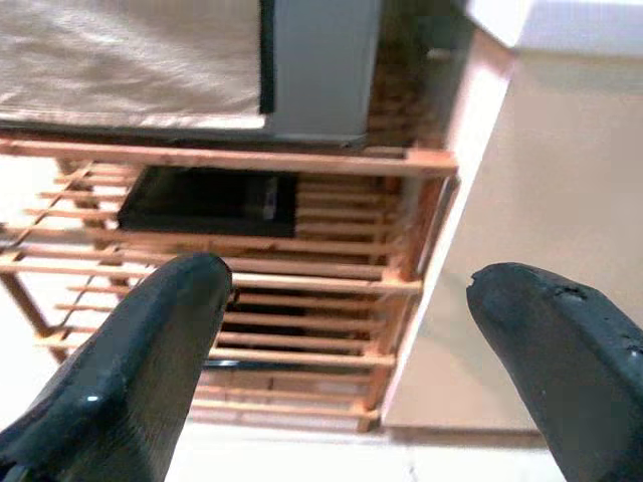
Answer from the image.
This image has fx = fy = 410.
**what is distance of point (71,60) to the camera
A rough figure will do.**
Looking through the camera, point (71,60) is about 14 inches away.

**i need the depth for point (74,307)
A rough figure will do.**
Along the camera's viewing axis, point (74,307) is 28 inches out.

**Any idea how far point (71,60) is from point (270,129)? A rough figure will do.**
The distance separating point (71,60) and point (270,129) is roughly 7 inches.

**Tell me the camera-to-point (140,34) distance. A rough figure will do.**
The camera sees point (140,34) at a depth of 14 inches.

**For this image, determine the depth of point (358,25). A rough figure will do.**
The z-distance from the camera to point (358,25) is 14 inches.

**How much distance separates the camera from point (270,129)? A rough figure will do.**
Point (270,129) sits 16 inches from the camera.

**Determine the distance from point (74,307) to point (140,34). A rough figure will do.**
A string stretched from point (74,307) to point (140,34) would measure 22 inches.

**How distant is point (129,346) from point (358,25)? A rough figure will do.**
Between point (358,25) and point (129,346), the distance is 14 inches.

